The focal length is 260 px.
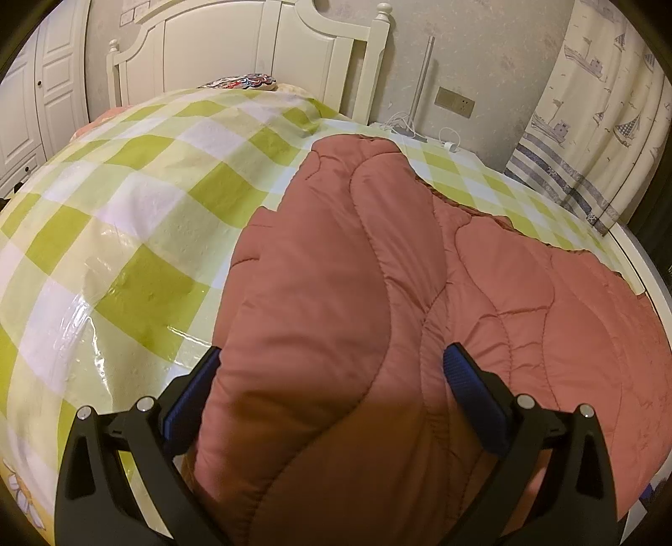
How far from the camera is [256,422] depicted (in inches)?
2.55

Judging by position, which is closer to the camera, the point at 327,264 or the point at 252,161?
the point at 327,264

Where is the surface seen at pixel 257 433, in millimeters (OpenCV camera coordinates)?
(-22, 45, 63)

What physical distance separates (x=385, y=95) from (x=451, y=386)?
1.155 meters

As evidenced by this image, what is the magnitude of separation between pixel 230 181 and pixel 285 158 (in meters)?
0.091

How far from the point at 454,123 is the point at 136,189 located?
3.960 feet

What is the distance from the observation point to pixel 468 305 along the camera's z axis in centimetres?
12.5

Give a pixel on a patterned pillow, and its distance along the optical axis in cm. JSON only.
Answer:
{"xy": [240, 82], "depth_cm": 65.2}

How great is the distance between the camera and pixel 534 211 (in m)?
0.338

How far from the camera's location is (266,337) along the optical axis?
7.9 centimetres

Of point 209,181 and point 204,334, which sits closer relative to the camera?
point 204,334

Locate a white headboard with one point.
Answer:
[251,54]

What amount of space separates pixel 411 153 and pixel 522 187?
0.870ft

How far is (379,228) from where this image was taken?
121mm

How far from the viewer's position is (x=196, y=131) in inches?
8.03

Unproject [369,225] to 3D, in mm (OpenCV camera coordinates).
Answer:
(16, -24, 120)

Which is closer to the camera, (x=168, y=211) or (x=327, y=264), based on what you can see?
(x=327, y=264)

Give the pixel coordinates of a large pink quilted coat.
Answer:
(378,260)

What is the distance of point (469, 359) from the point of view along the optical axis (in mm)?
93

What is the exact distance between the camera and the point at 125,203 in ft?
0.449
